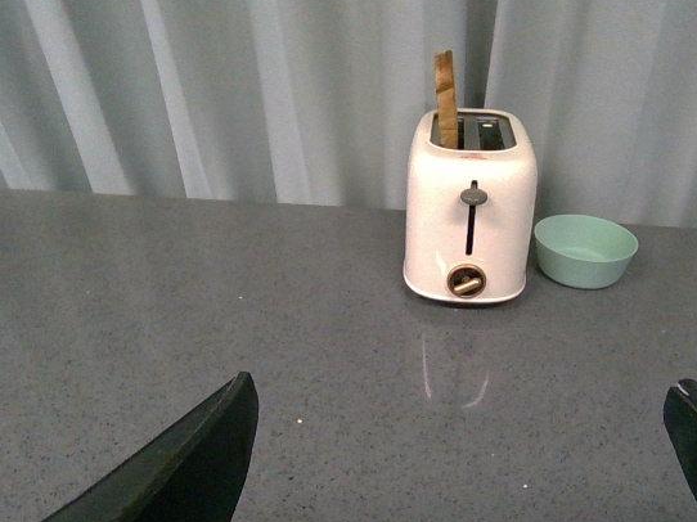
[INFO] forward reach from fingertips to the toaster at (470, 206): 14.8 in
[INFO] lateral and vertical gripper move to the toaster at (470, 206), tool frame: Right 1.8 in, then down 4.2 in
